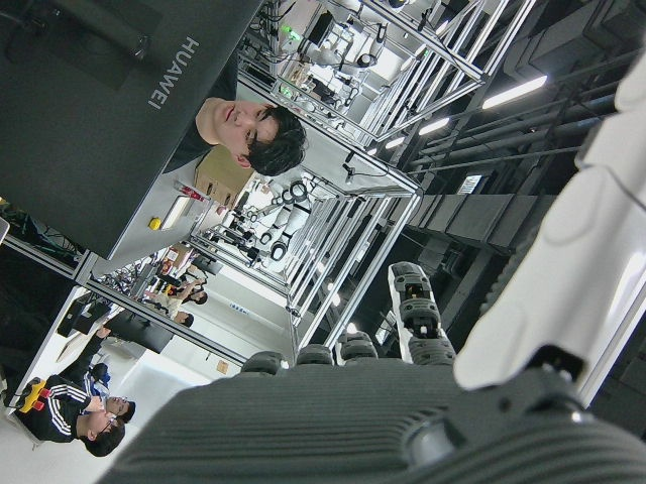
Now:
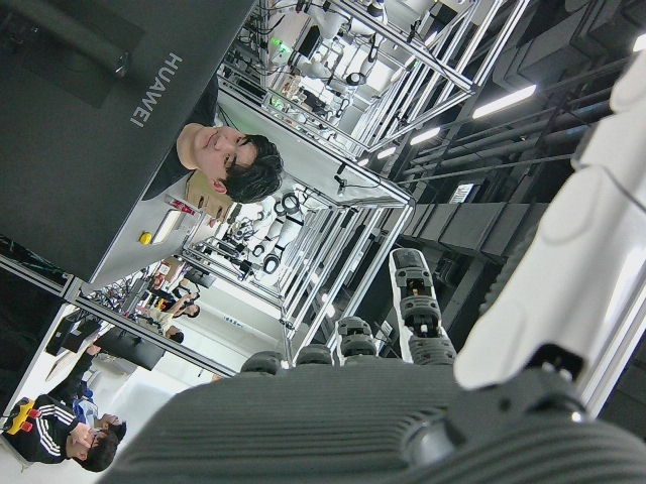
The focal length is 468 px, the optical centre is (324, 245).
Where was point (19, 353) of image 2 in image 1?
[31, 333]
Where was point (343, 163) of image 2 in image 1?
[352, 152]
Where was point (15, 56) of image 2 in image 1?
[37, 39]
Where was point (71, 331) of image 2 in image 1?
[81, 313]
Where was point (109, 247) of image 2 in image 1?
[126, 225]
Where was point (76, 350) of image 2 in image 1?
[86, 332]
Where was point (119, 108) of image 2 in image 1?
[137, 90]
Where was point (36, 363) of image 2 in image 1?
[48, 344]
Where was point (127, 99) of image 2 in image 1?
[145, 82]
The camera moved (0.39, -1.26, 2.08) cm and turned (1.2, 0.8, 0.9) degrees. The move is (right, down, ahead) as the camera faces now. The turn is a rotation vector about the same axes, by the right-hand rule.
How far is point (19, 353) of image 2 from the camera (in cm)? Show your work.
In image 1: (31, 333)
Lens distortion: small
Without the rotation = (31, 333) rotated by (-1.2, -0.8, -0.9) degrees = (22, 349)
Shift in y = 349 - 353 = -4 px, too small to triangulate
Depth by eye ≈ 208.5 cm
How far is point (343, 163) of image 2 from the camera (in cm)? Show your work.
In image 1: (352, 152)
Lens distortion: small
Without the rotation = (352, 152) rotated by (-1.2, -0.8, -0.9) degrees = (344, 162)
Shift in x = 344 - 343 = 1 px, too small to triangulate
Depth by eye ≈ 218.6 cm
